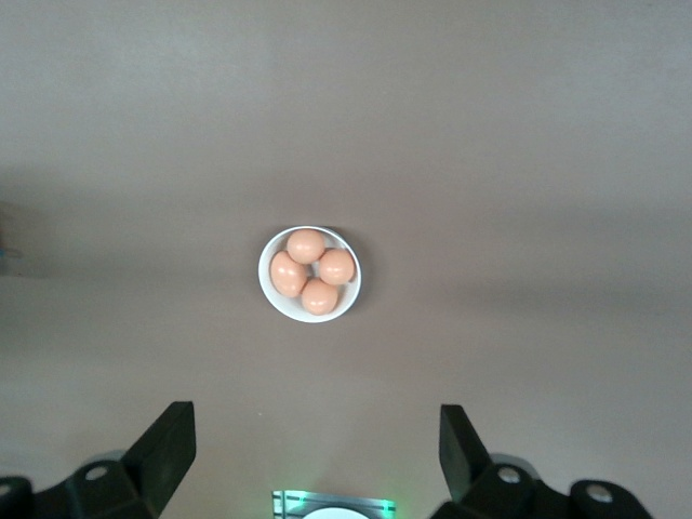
What side-to-side motion aligns the claw with the tan-orange egg seen at <320, 296> in cm? No need to be exact. Return JSON. Count left as positive.
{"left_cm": 2}
Going 10 cm along the direction the fingers point: short of the tan-orange egg seen at <320, 296> still? Return JSON.
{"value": true}
The white bowl seen at <289, 307>, relative to the gripper: left side or right side? Return JSON.
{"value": "left"}
How far must the jaws travel forward to reach the level of the white bowl seen at <289, 307> in cm? No need to be exact. Return JSON.
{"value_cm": 34}
